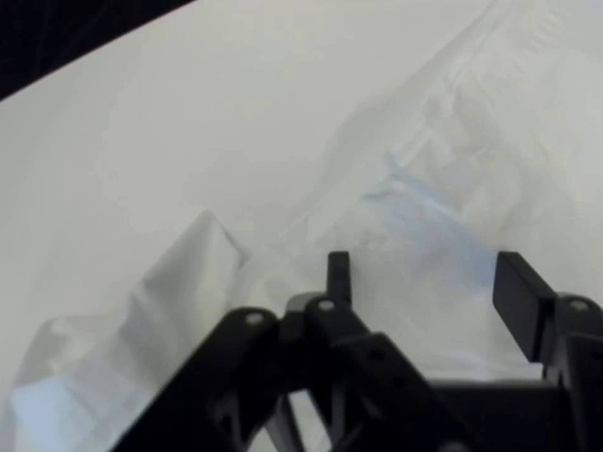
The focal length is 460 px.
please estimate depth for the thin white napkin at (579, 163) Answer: ~0.187 metres
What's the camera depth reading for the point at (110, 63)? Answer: ~0.189 metres
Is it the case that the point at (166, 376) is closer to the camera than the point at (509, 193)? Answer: yes
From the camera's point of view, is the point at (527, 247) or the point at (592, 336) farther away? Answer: the point at (527, 247)
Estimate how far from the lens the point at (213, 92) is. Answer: ~0.189 metres
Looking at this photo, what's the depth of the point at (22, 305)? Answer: ~0.188 metres
